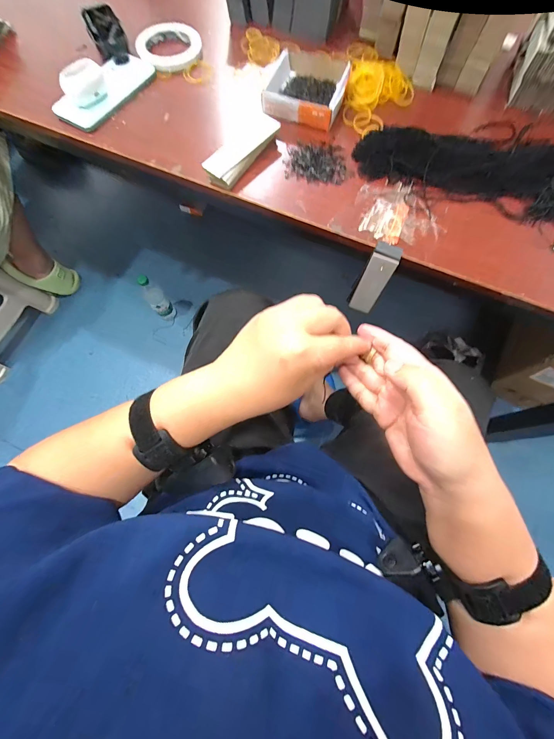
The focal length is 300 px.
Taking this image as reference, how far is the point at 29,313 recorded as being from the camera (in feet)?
3.619

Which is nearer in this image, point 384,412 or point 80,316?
point 384,412

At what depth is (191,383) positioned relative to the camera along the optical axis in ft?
0.837

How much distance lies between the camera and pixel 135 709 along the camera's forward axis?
0.414 feet

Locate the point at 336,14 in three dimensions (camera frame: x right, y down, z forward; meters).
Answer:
(0.103, -0.617, 0.516)

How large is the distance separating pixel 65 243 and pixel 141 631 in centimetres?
199.0

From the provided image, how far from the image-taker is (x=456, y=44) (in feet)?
1.413

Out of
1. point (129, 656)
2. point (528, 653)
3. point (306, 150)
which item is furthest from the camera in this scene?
point (306, 150)

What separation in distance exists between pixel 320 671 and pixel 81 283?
1.419 m

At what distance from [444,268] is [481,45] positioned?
350 mm

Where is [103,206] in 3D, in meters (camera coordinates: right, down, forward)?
(-0.977, -0.919, 1.677)

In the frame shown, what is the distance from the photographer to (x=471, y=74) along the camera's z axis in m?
0.455

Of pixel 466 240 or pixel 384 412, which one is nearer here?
pixel 384 412

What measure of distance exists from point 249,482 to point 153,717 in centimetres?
18.8

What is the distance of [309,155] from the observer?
0.423 m

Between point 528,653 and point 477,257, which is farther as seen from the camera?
point 477,257

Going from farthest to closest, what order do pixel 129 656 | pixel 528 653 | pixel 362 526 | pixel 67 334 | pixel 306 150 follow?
pixel 67 334 > pixel 306 150 > pixel 362 526 > pixel 528 653 > pixel 129 656

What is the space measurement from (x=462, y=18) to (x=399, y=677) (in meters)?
0.715

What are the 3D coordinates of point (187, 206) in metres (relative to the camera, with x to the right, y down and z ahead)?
(-0.395, -0.720, 1.318)

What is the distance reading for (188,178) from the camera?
1.387ft

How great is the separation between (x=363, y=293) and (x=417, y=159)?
0.619ft

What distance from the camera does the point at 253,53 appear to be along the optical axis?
0.511 metres

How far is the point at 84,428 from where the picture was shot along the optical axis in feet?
0.882
